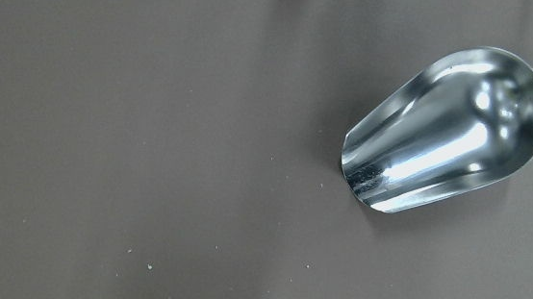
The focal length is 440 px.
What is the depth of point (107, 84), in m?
0.346
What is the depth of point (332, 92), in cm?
35.1
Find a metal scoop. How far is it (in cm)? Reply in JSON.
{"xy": [460, 127], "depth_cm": 33.2}
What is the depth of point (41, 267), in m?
0.332
